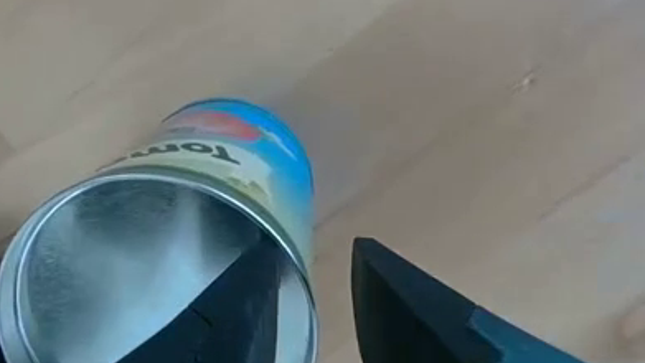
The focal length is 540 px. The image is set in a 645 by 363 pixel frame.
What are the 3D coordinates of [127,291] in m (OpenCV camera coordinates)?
(-0.048, 0.027, 0.128)

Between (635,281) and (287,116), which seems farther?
(635,281)

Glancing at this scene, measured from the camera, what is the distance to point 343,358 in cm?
22.6

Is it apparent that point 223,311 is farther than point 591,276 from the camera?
No

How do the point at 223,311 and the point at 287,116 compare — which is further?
the point at 287,116

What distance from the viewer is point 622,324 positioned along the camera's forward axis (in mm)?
223

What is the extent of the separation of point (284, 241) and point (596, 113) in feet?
0.475

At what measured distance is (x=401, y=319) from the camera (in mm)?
76

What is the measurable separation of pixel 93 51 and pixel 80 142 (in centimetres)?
3.6

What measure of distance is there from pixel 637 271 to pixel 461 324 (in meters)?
0.177

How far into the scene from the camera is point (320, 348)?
0.739 feet

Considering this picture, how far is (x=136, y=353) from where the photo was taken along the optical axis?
59 millimetres

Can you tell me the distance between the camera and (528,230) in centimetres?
21.1

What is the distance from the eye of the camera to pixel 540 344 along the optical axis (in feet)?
0.224

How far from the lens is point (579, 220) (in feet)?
0.690

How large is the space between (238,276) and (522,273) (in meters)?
0.161

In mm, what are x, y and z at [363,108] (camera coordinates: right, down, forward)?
(14, -27, 196)
